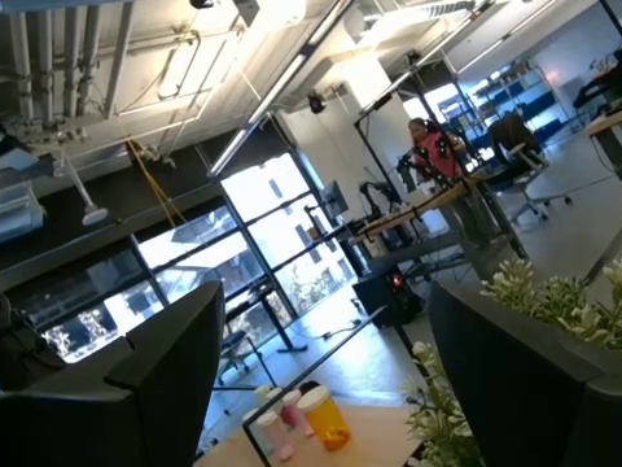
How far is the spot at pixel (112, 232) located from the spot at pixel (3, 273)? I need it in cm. 98 cm.
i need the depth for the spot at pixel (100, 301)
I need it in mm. 4068 mm.
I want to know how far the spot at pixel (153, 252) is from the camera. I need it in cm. 423 cm.
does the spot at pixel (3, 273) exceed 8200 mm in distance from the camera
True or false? False.
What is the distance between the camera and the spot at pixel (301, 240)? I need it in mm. 4601 mm.
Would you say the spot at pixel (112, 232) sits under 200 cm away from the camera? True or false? False.
